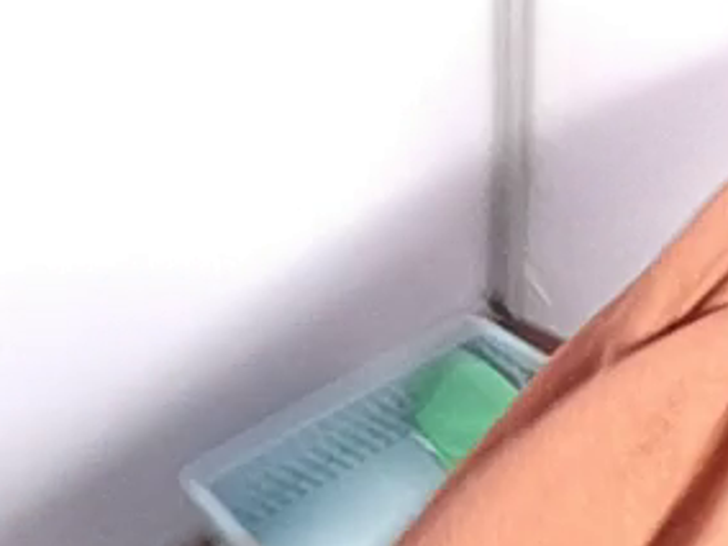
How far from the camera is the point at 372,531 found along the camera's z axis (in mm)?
631

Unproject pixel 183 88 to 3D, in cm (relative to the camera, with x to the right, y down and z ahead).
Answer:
(-11.3, -12.1, 54.1)

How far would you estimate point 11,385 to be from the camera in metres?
0.51

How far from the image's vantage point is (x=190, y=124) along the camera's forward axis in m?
0.56

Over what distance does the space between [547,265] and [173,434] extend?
44.1 centimetres

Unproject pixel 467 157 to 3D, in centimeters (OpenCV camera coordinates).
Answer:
(9.8, -10.9, 81.0)

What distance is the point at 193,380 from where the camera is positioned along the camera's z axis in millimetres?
629

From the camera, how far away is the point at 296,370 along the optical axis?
718 mm

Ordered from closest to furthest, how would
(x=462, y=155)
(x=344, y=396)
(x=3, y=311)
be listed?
1. (x=3, y=311)
2. (x=344, y=396)
3. (x=462, y=155)

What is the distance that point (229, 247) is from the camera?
24.28 inches

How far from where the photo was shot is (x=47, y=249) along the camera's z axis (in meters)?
0.50

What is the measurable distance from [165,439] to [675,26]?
53.0cm

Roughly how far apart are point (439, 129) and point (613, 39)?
175 millimetres

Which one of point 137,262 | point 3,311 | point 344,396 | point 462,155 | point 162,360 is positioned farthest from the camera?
point 462,155

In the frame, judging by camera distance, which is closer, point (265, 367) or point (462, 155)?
point (265, 367)

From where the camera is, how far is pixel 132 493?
614 millimetres

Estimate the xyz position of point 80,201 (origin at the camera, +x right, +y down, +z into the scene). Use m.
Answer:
(-0.172, -0.047, 0.510)

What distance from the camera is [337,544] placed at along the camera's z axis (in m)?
0.62

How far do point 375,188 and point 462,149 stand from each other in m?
0.12

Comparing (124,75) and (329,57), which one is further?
(329,57)

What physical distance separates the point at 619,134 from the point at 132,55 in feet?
1.48

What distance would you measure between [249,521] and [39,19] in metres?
0.39
